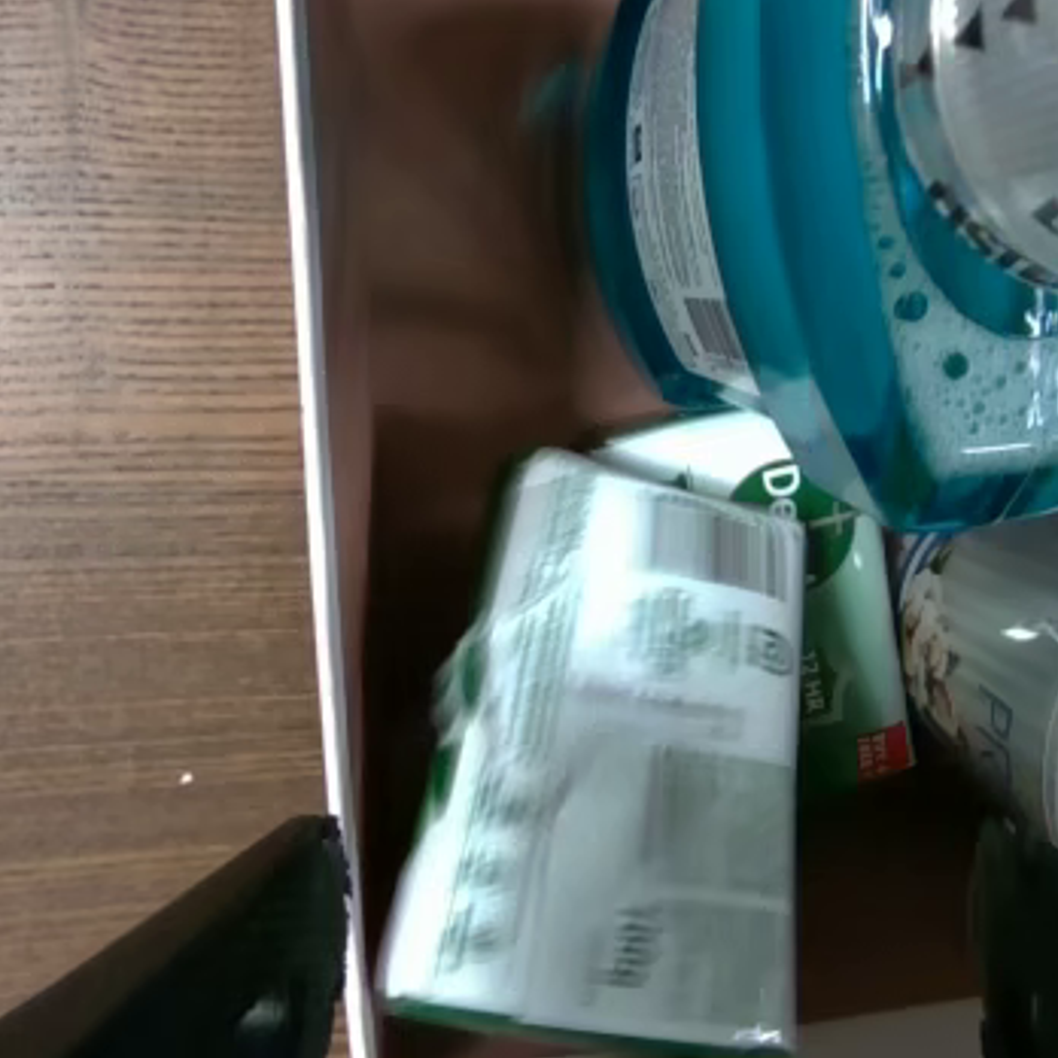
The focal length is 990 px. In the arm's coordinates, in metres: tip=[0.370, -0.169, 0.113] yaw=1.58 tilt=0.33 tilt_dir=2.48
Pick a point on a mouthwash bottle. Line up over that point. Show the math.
Mouthwash bottle: pixel (822, 302)
Where the gripper would land: (574, 648)
Gap right in the picture: about 0.014 m
Gap up in the picture: about 0.054 m
Picture right, in the arm's axes = (cos(yaw), sin(yaw)) = (cos(1.58), sin(1.58)) = (-0.009, 1.000)
Picture up, in the arm's axes = (-sin(yaw), cos(yaw)) = (-1.000, -0.009)
Move = gap right * picture right + gap up * picture up = 0.014 * (-0.009, 1.000) + 0.054 * (-1.000, -0.009) = (-0.054, 0.014) m
Goal = tip + move = (0.370, -0.169) + (-0.054, 0.014) = (0.316, -0.155) m
Distance to move = sqrt((-0.054)^2 + 0.014^2) = 0.056 m
Already lined up (within 0.02 m)? 0.056 >= 0.02, so no
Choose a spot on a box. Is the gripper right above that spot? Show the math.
Box: pixel (503, 378)
Where the gripper would land: (574, 648)
Gap right in the picture: about -0.008 m
Gap up in the picture: about 0.039 m
Picture right, in the arm's axes = (cos(yaw), sin(yaw)) = (cos(1.58), sin(1.58)) = (-0.009, 1.000)
Picture up, in the arm's axes = (-sin(yaw), cos(yaw)) = (-1.000, -0.009)
Move = gap right * picture right + gap up * picture up = -0.008 * (-0.009, 1.000) + 0.039 * (-1.000, -0.009) = (-0.039, -0.008) m
Goal = tip + move = (0.370, -0.169) + (-0.039, -0.008) = (0.331, -0.177) m
Distance to move = sqrt((-0.039)^2 + (-0.008)^2) = 0.040 m
Lined up (within 0.02 m)? 0.040 >= 0.02, so no
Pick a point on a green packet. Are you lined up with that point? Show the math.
Green packet: pixel (719, 454)
Where the gripper would land: (574, 648)
Gap right in the picture: about 0.033 m
Gap up in the picture: about 0.026 m
Picture right, in the arm's axes = (cos(yaw), sin(yaw)) = (cos(1.58), sin(1.58)) = (-0.009, 1.000)
Picture up, in the arm's axes = (-sin(yaw), cos(yaw)) = (-1.000, -0.009)
Move = gap right * picture right + gap up * picture up = 0.033 * (-0.009, 1.000) + 0.026 * (-1.000, -0.009) = (-0.026, 0.033) m
Goal = tip + move = (0.370, -0.169) + (-0.026, 0.033) = (0.344, -0.136) m
Distance to move = sqrt((-0.026)^2 + 0.033^2) = 0.042 m
Lined up (within 0.02 m)? 0.042 >= 0.02, so no
